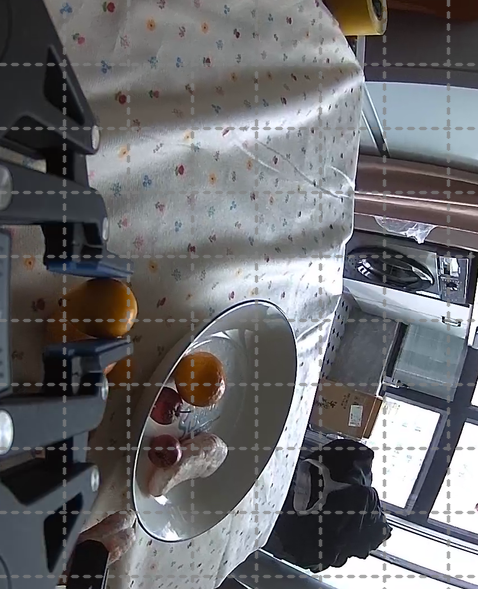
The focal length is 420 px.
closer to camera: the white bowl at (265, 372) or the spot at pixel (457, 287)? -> the white bowl at (265, 372)
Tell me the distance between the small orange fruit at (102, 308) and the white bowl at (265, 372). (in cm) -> about 26 centimeters
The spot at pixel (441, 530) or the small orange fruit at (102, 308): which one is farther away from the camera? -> the spot at pixel (441, 530)
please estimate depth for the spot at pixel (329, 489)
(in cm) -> about 117 centimeters
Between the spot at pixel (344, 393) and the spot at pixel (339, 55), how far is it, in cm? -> about 230 centimeters
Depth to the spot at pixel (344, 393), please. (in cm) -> about 246 centimeters
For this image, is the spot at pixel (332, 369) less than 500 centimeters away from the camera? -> yes
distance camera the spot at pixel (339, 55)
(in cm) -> about 40 centimeters
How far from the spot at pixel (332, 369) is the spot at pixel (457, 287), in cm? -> about 122 centimeters
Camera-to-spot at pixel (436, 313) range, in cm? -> about 225 centimeters
